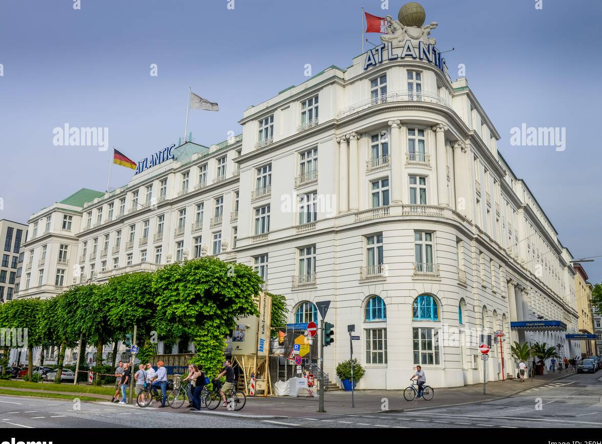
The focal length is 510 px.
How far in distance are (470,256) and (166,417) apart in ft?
101

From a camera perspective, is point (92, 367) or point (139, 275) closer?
point (139, 275)

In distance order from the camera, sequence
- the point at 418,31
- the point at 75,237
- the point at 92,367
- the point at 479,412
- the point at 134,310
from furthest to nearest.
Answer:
the point at 75,237, the point at 92,367, the point at 418,31, the point at 134,310, the point at 479,412

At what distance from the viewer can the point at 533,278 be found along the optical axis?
2678 inches

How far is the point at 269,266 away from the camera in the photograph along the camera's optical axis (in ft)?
143

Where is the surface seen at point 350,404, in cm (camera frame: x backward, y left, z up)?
(-2438, -236, -874)

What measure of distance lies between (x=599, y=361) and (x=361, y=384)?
2306 inches

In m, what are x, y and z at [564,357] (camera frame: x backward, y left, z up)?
(-78.24, -40.66, -20.88)

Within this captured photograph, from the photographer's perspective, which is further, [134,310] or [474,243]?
[474,243]

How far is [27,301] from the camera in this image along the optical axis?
165ft

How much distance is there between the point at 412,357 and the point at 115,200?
52.5 meters

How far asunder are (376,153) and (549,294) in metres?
53.8

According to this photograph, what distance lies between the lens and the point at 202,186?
5690cm

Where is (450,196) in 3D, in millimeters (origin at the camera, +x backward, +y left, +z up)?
(-40700, -11920, 2068)

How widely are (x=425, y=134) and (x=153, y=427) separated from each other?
31.1 m

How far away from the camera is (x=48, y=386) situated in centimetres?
3507

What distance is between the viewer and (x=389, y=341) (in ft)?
112

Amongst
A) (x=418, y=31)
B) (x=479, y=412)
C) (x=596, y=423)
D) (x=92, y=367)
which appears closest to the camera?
(x=596, y=423)

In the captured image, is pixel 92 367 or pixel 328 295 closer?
pixel 328 295

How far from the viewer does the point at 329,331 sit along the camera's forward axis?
21.9 meters

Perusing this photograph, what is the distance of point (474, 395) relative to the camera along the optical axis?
28.9m

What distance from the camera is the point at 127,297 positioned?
34.7m

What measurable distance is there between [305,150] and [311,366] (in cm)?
1868
